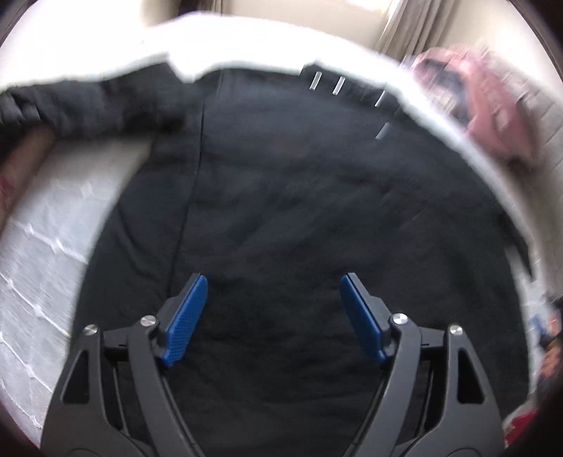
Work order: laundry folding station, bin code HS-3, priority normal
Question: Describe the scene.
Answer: A dark garment is spread out on a pale, patterned cloth, with its sleeves reaching out to the sides. A pinkish piece of fabric lies near the top right. Black gripper fingers with blue pads reach in from the bottom edge.

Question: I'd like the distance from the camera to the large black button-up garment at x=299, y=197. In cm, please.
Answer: 17

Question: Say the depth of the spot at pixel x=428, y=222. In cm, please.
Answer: 18

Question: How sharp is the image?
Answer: Soft and somewhat blurry

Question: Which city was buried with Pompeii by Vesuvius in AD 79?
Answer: Herculaneum was also buried by the eruption of Vesuvius in AD 79.

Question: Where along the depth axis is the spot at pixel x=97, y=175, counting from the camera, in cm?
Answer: 18

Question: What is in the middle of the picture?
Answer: It is a dark, long-sleeved garment laid out flat.

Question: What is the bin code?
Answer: HS-3

